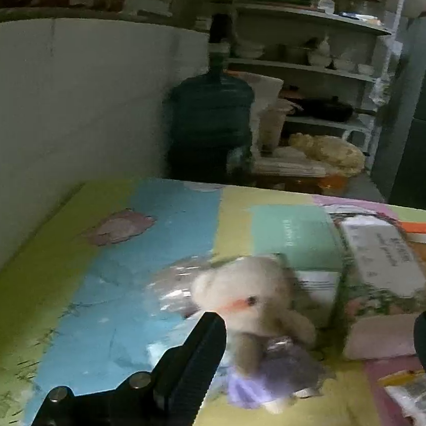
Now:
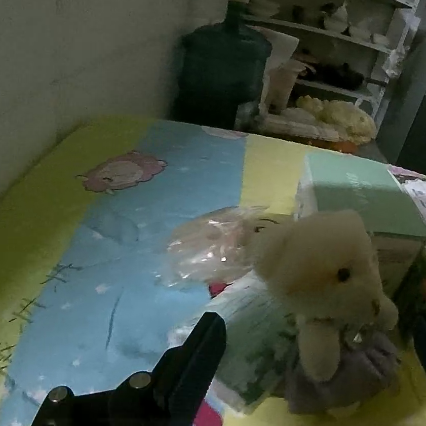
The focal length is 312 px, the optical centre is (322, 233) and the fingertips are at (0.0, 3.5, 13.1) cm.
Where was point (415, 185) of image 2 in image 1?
[353, 221]
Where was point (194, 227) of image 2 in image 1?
[168, 271]
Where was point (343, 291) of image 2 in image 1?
[252, 313]
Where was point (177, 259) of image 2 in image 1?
[156, 296]
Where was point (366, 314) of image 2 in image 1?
[272, 328]
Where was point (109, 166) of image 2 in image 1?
[107, 223]
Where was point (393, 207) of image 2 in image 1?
[317, 245]
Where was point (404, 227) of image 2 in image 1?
[325, 261]
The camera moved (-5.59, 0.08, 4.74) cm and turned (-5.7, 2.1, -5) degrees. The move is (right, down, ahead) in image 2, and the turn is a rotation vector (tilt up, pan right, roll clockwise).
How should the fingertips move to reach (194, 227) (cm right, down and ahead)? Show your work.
Same point in image 1: (168, 271)
Lens distortion: too large to triangulate
Estimated depth ≈ 16.3 cm
Right of the camera ≈ -7.1 cm
Down from the camera ≈ -0.3 cm
From the fingertips = (right, down, depth) - fingertips = (-7.1, -0.3, 16.3) - (0.0, 3.5, 13.1) = (-7.1, -3.8, 3.2) cm
Between the fingers? no
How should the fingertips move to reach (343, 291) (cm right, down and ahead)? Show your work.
Same point in image 1: (252, 313)
Lens distortion: small
Without the rotation = (252, 313) rotated by (5.7, -2.1, 5) degrees = (236, 274)
Disparity in x = 236 - 343 = -107 px
Pixels from centre = 236 - 322 = -86 px
Depth = (focal length × move right - pixels from centre × move ahead) / disparity = (312 × (-5.59) - (-86) × 4.74) / (-107) = (-1744.08 - (-407.64)) / (-107) = -1336.44 / (-107) = 12.5 cm
Right of the camera = (x - centre x) × depth / focal length = (343 - 322) × 12.5 / 312 = 0.8 cm
Down from the camera = (y - centre y) × depth / focal length = (291 - 233) × 12.5 / 312 = 2.3 cm
From the fingertips = (right, down, depth) - fingertips = (0.8, 2.3, 12.5) - (0.0, 3.5, 13.1) = (0.8, -1.2, -0.6) cm
Between the fingers? maybe
